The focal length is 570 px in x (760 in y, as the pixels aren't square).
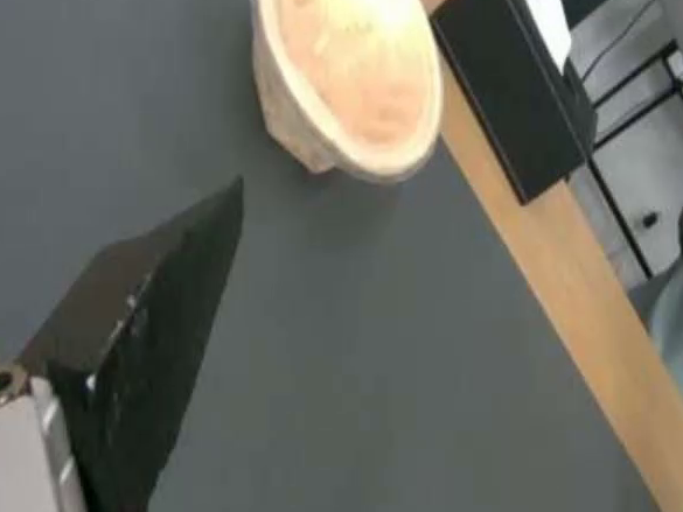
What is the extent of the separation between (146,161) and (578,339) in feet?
1.652

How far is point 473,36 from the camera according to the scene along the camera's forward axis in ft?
1.958

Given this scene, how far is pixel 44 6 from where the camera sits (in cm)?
29.5

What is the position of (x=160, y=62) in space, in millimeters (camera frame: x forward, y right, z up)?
(334, -102, 84)

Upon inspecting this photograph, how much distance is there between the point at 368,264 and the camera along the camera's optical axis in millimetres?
406

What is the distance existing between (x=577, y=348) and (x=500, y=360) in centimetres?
18.2

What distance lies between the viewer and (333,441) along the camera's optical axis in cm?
33.3

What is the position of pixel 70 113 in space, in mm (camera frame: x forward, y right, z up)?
(287, -128, 52)

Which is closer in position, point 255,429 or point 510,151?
point 255,429

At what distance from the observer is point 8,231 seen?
25.3 cm

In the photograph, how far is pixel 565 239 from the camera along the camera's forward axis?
70.7 cm

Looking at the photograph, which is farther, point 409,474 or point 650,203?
point 650,203

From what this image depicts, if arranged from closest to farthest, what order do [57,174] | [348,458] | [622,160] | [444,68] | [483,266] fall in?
[57,174] < [348,458] < [483,266] < [444,68] < [622,160]

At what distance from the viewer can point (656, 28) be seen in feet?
8.400

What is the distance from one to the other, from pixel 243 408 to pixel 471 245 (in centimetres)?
28.4

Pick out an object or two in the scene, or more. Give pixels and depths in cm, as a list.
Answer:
- tissue box [510,82]: 59.4 cm
- table [570,262]: 68.7 cm

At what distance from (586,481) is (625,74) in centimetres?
263.3

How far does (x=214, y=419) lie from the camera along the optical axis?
288 millimetres
